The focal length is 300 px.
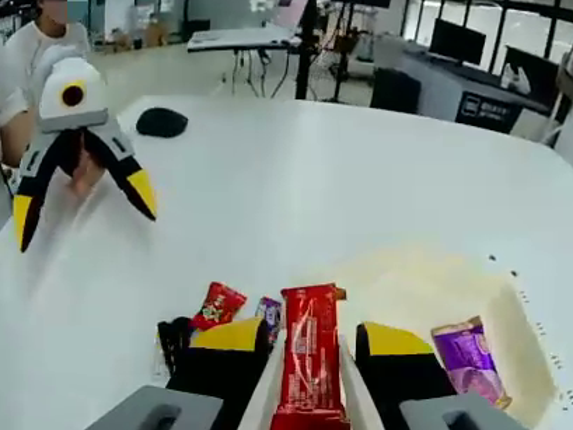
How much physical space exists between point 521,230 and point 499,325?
205 millimetres

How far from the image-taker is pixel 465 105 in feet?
5.561

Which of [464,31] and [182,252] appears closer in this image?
[182,252]

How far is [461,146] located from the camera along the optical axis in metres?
0.526

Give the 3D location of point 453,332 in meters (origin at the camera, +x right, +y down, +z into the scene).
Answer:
(0.126, 0.094, 0.190)

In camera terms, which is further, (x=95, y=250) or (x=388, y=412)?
(x=95, y=250)

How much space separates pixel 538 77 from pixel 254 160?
3.020 metres

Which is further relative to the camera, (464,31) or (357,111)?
(464,31)

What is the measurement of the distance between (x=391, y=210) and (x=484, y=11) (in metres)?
4.871

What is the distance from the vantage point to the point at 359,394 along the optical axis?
0.065m

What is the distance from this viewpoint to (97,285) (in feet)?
0.711

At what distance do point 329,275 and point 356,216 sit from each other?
0.311 ft

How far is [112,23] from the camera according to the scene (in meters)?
4.356

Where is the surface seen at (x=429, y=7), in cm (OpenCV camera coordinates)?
(273.5, -398.6, 420.6)

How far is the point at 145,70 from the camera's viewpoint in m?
3.648

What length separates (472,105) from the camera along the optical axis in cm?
168.1

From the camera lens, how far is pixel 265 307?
8.51 inches

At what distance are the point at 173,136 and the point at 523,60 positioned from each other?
11.512 feet

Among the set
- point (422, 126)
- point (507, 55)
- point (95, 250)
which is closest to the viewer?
point (95, 250)

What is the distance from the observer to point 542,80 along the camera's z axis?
5.704ft

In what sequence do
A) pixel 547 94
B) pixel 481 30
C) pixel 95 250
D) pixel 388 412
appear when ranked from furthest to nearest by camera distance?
pixel 481 30, pixel 547 94, pixel 95 250, pixel 388 412

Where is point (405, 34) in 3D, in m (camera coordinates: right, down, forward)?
(2.354, -3.590, 4.772)

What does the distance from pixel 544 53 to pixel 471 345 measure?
3888 millimetres
